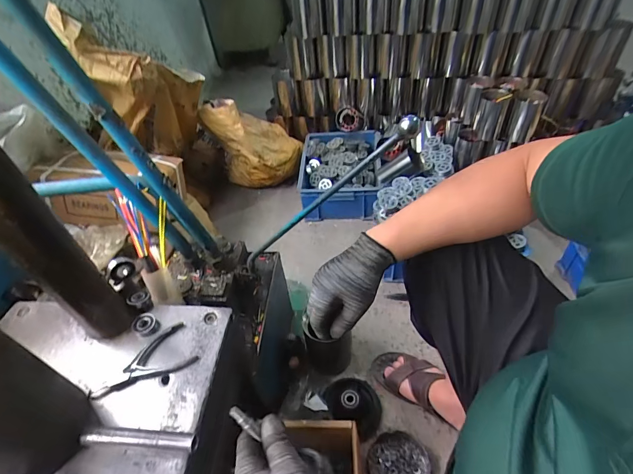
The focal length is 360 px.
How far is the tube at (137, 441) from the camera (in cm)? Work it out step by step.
Edge pixels: (81, 435), (195, 442)
Actual span across the view ≈ 13.5 cm
Span in pixels = sqrt((195 - 81)^2 + (442 - 435)^2) = 114 px
Depth = focal length * actual span / span in pixels = 360 * 13.5 / 114 = 42.6 cm
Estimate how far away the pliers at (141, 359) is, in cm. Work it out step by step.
Edge pixels: (89, 398), (184, 324)
Actual span across the view ≈ 16.8 cm
Span in pixels = sqrt((184 - 89)^2 + (398 - 324)^2) = 120 px
Depth = focal length * actual span / span in pixels = 360 * 16.8 / 120 = 50.4 cm
